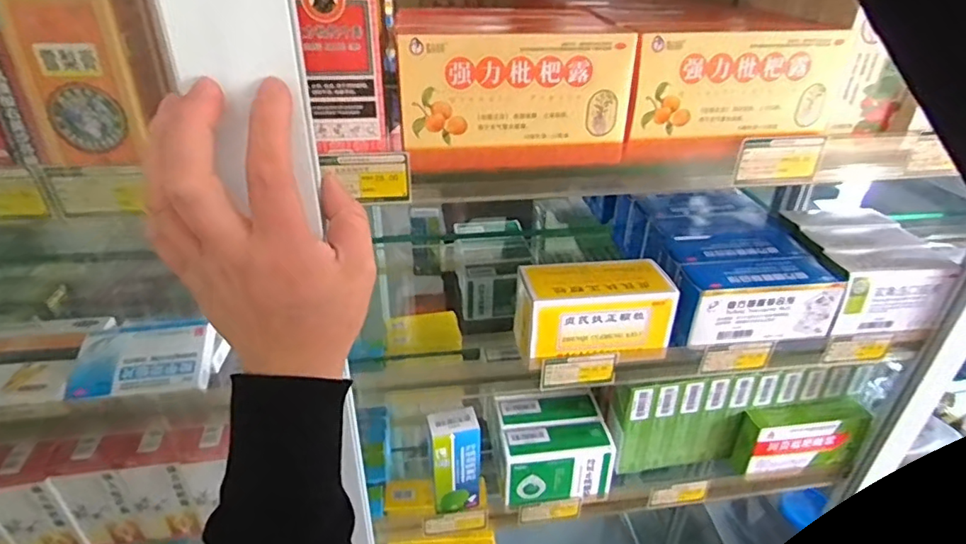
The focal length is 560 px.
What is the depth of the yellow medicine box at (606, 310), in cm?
53.4
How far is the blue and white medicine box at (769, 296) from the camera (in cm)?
54.3
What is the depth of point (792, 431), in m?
0.645
